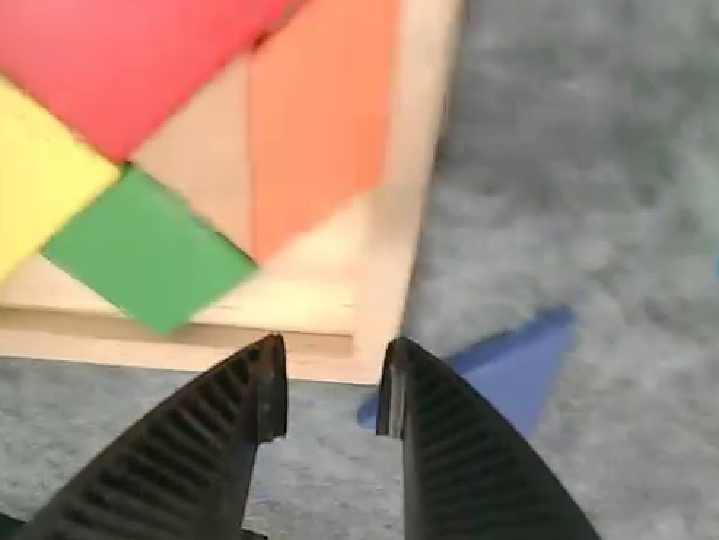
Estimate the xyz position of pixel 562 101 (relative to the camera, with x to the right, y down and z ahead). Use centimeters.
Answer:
(4.0, -3.4, 13.2)

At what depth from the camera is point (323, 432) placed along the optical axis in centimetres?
20.2

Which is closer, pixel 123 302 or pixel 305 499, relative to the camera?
pixel 123 302

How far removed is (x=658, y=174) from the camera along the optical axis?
142 mm

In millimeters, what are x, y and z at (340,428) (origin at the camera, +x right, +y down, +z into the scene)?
(-6, 48, 201)

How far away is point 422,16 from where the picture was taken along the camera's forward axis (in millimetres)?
113

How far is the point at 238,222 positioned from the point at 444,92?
52mm

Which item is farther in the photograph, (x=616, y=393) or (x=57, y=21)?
(x=616, y=393)

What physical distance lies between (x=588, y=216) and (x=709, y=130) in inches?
1.14

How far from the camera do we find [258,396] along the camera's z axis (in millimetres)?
111

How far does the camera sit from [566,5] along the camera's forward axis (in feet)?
0.39

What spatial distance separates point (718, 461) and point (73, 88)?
205 mm

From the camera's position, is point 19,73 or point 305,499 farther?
point 305,499

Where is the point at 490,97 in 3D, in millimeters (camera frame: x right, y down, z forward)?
(26, -35, 132)

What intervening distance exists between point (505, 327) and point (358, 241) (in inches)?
1.91

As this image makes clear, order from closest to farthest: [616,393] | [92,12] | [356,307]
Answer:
[92,12]
[356,307]
[616,393]

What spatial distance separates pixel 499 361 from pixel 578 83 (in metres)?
0.07

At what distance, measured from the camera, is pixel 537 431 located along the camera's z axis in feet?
0.65

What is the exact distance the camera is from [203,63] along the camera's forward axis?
0.390 ft

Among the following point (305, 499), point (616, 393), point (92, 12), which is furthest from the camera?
point (305, 499)

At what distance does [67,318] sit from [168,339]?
0.03 metres

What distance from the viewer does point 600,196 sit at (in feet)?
0.48

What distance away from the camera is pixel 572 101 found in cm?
13.2
